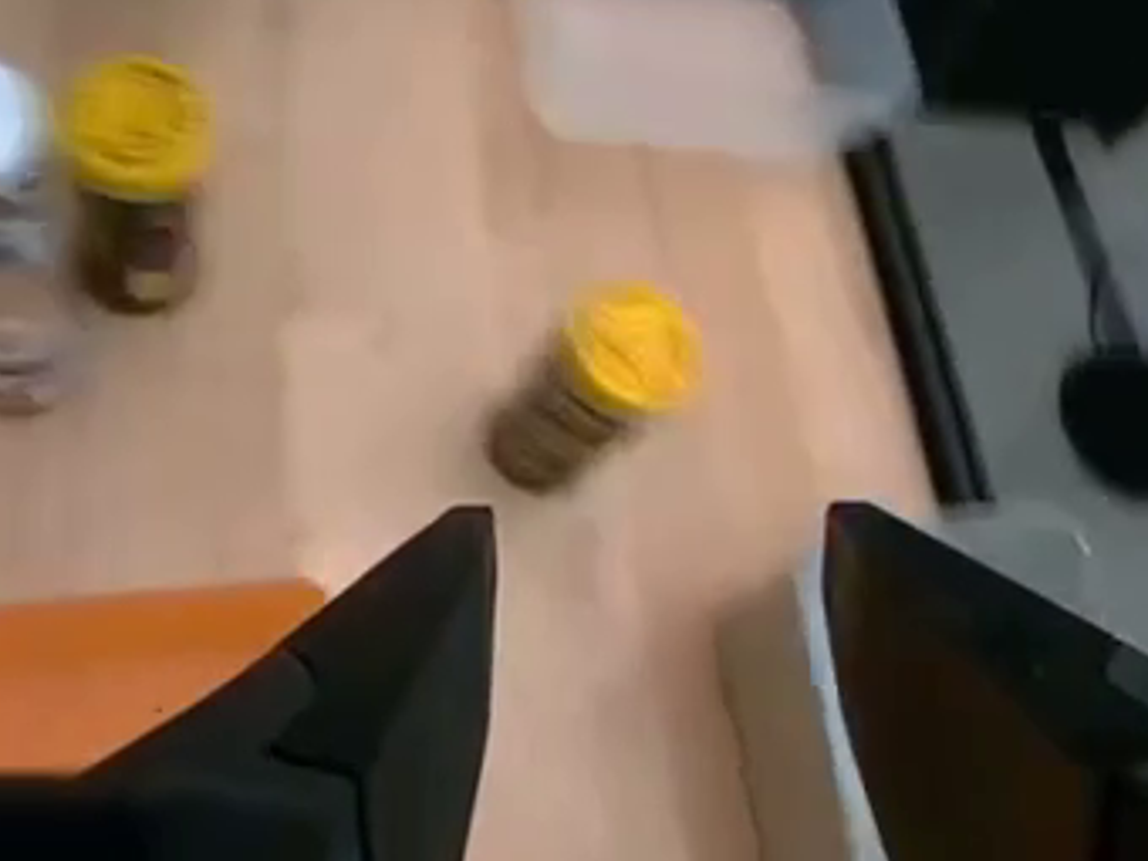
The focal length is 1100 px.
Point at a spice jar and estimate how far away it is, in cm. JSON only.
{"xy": [612, 379], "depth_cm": 36.9}
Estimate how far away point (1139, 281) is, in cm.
188.8
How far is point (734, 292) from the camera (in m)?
0.53
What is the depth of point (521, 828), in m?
0.41
